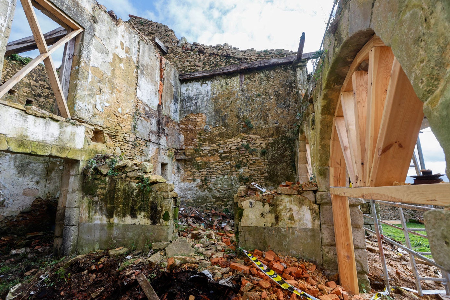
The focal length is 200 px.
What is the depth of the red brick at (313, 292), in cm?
280.4
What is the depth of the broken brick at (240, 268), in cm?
331.1
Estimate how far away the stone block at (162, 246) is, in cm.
399.4
